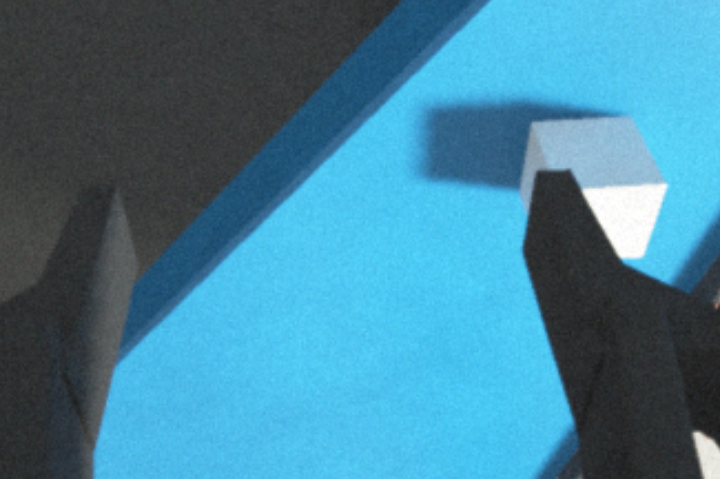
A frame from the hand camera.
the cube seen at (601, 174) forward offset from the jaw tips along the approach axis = 51 mm
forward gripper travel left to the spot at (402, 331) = 75 mm
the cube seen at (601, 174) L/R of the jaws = Right
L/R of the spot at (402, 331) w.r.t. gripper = Right
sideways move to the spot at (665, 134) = Right: 90 mm
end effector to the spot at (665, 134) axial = 72 mm
